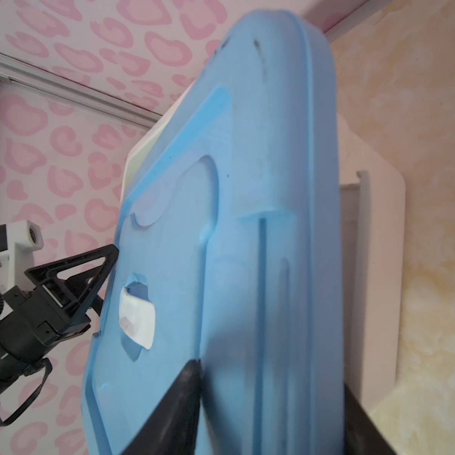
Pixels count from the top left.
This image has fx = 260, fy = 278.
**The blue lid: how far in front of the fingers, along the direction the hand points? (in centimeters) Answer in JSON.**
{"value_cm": 3.9}

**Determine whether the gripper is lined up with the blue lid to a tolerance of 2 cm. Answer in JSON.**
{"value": false}

